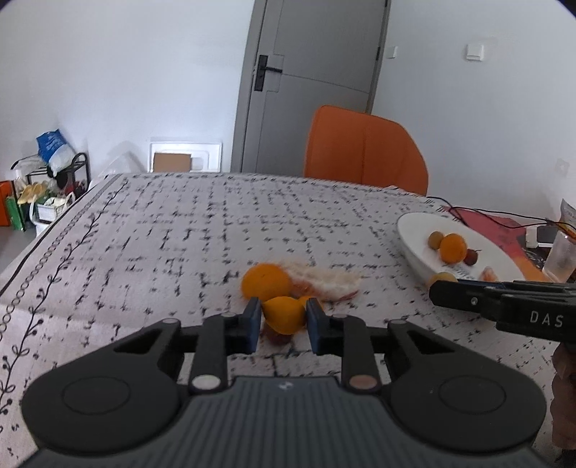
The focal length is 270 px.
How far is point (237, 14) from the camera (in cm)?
113.6
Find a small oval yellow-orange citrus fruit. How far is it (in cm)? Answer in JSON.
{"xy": [265, 282], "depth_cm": 20.1}
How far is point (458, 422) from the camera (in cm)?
3.9
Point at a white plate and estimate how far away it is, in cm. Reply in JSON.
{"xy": [414, 226], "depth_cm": 34.2}
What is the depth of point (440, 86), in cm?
98.7
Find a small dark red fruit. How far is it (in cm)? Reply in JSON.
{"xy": [471, 259], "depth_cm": 31.5}
